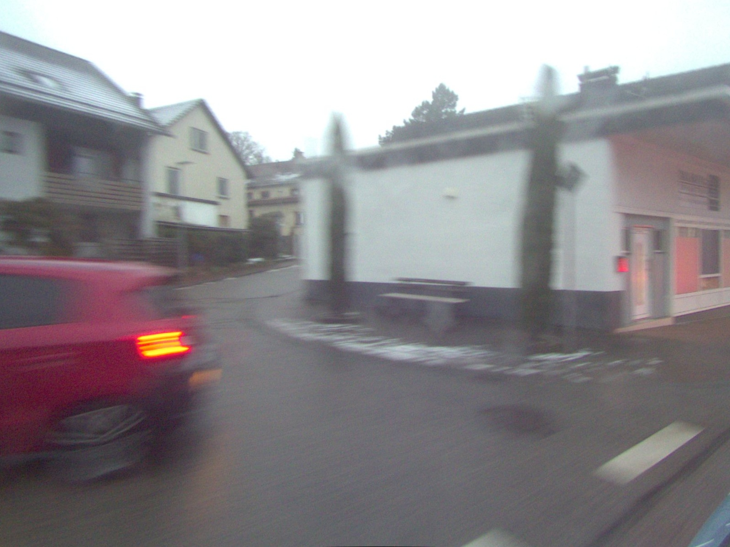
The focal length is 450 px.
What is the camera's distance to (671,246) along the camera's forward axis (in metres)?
10.8

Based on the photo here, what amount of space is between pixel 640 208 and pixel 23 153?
1952 cm

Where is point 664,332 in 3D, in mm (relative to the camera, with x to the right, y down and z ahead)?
(6265, 1179, 9242)

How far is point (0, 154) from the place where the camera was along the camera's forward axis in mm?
15906

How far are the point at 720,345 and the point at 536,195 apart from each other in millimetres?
4477

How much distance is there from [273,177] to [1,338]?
4803 cm

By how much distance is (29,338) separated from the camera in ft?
9.69

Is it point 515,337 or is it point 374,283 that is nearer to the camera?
point 515,337

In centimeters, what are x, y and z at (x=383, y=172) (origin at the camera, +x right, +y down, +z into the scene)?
(51, -256, 1192)

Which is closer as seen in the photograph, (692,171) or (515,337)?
(515,337)

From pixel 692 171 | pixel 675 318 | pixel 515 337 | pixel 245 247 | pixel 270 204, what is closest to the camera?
pixel 515 337

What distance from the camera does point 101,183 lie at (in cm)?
2065

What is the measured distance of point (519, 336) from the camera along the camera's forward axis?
7779mm

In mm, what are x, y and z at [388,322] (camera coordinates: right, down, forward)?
(496, 992, 9529)

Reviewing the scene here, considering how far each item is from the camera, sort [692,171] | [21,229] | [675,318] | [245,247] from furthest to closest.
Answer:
[245,247] → [21,229] → [692,171] → [675,318]

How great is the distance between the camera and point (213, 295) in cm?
1484

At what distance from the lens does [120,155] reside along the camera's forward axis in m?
21.2

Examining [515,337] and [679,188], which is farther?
[679,188]

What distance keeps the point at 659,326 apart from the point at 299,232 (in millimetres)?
9739

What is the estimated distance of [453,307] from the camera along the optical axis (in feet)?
33.3

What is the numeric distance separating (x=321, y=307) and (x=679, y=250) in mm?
8951

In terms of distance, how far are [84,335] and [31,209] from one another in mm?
13506

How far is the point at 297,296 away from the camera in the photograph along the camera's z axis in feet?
44.6
